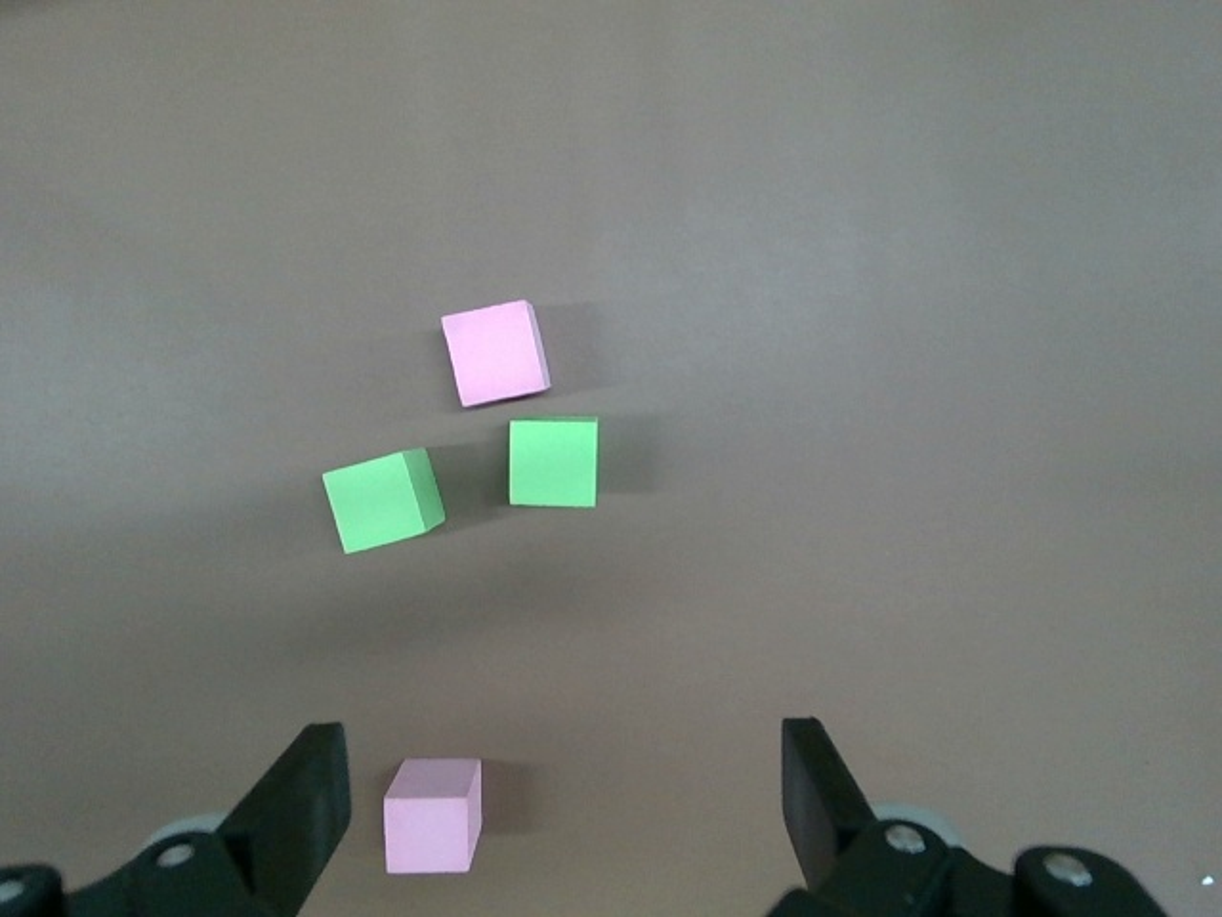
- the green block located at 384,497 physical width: 7.5 cm
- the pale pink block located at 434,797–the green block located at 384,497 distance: 22.7 cm
